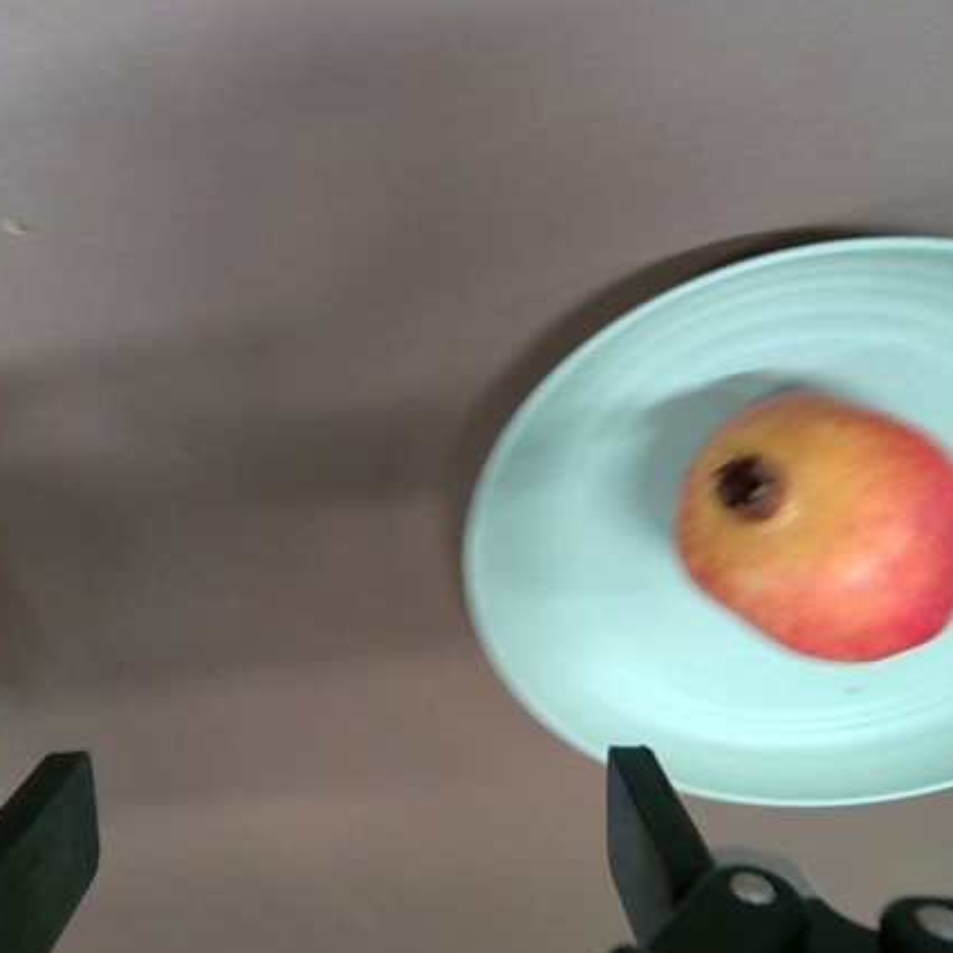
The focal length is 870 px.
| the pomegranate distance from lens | 22.1 cm |
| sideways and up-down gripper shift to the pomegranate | 11.8 cm right, 3.3 cm up |
